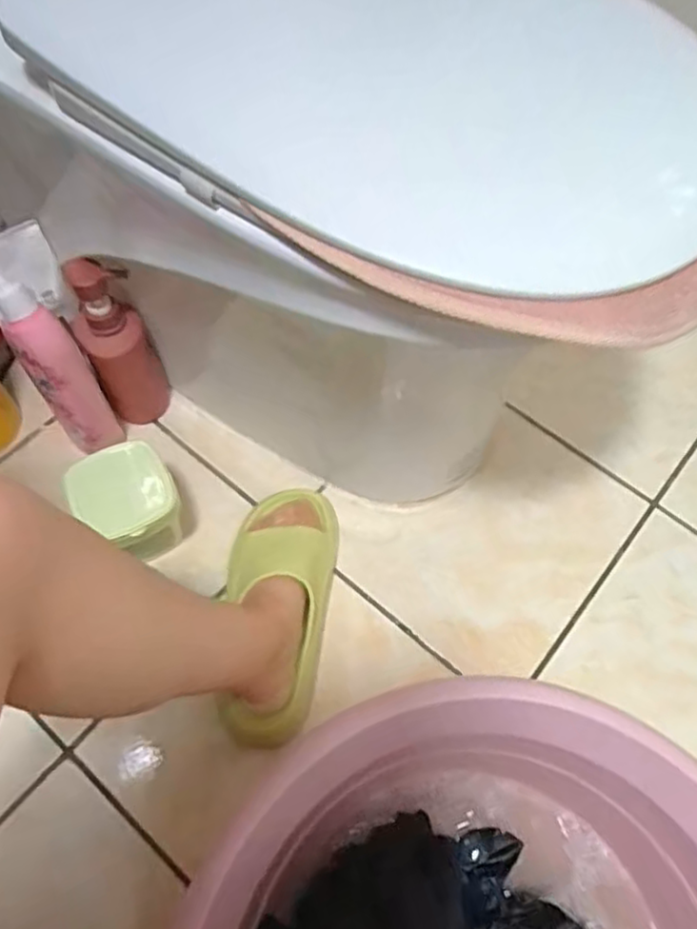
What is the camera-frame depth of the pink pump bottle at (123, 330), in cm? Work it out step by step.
Opposite edges: (80, 257), (148, 424)
True size across the line of sight ≈ 19.3 cm
Apparent size = √((148 - 80)² + (424 - 257)²) = 180 px
Focal length ≈ 680 px
Depth = focal length · true size / apparent size = 680 · 19.3 / 180 = 72.9 cm
